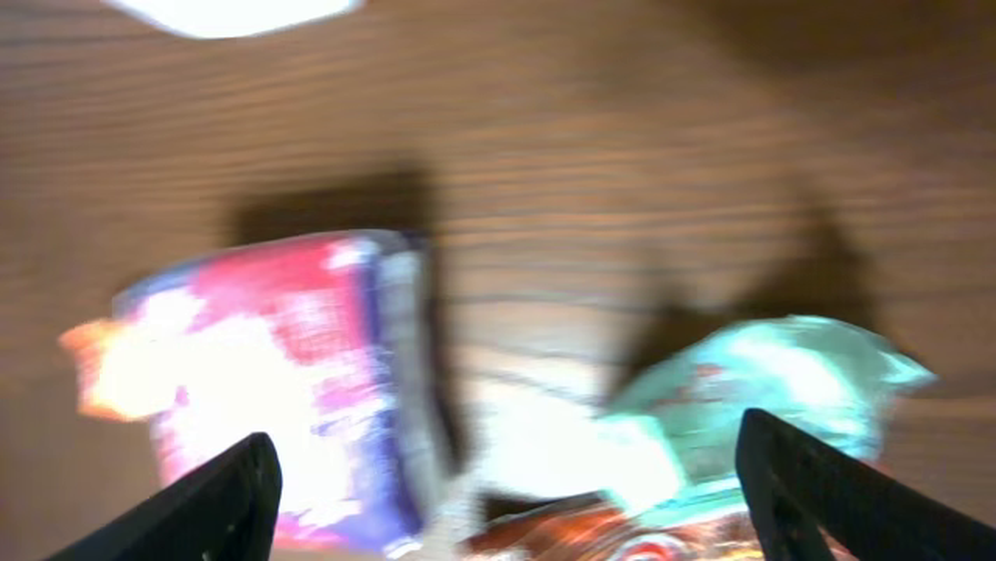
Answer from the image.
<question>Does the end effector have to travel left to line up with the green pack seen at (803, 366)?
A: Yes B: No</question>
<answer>B</answer>
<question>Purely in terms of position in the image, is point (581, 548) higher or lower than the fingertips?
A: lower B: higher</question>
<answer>A</answer>
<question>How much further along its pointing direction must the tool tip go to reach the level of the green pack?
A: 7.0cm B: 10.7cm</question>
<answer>A</answer>
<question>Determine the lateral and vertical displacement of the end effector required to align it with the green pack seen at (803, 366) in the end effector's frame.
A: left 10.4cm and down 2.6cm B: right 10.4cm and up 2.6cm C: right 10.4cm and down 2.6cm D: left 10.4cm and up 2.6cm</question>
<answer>C</answer>
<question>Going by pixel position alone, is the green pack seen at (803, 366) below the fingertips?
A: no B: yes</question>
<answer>A</answer>
